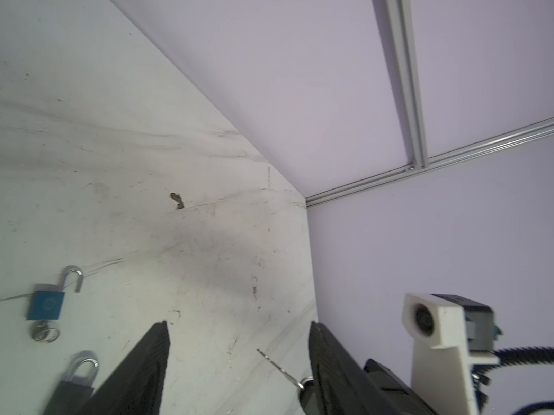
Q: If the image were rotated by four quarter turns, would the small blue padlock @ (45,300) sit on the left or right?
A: left
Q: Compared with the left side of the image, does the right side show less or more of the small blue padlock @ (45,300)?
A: less
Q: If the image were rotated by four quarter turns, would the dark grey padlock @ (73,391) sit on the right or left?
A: left
